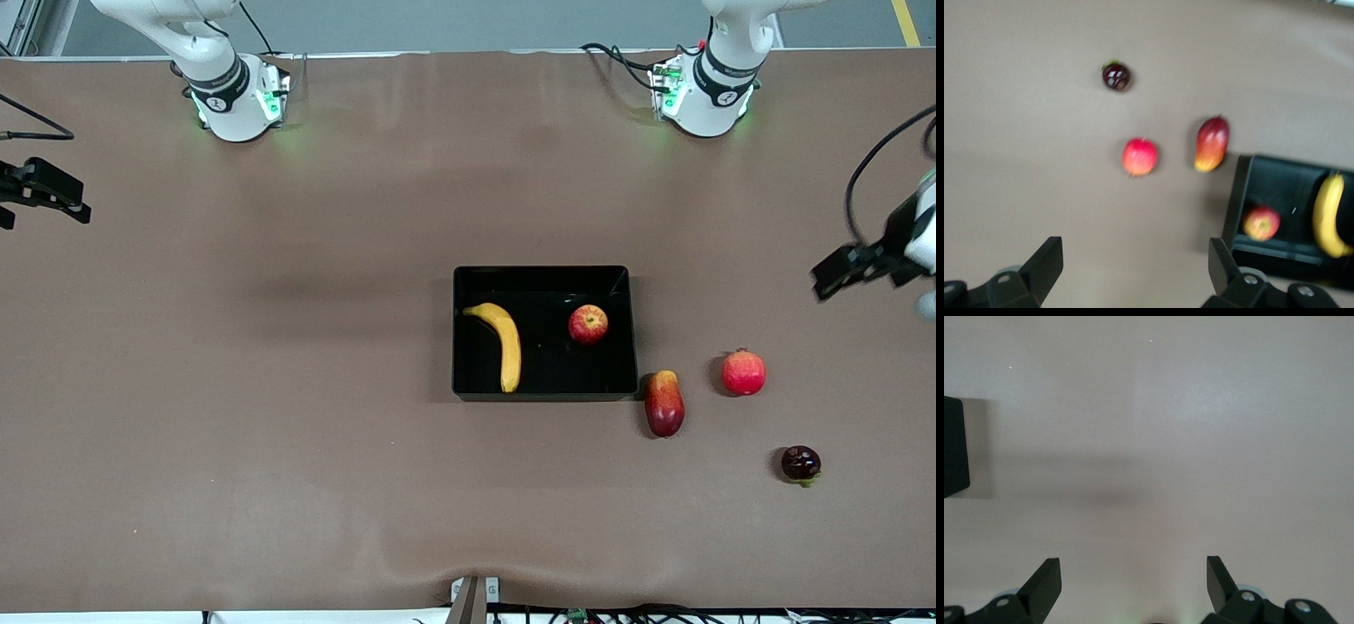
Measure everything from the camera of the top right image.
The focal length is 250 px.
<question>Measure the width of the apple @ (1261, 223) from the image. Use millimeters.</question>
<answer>68 mm.</answer>
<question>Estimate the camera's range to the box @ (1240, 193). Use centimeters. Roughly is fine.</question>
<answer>50 cm.</answer>
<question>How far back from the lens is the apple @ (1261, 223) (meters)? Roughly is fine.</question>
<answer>0.51 m.</answer>
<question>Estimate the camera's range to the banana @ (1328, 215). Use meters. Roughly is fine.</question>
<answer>0.53 m.</answer>
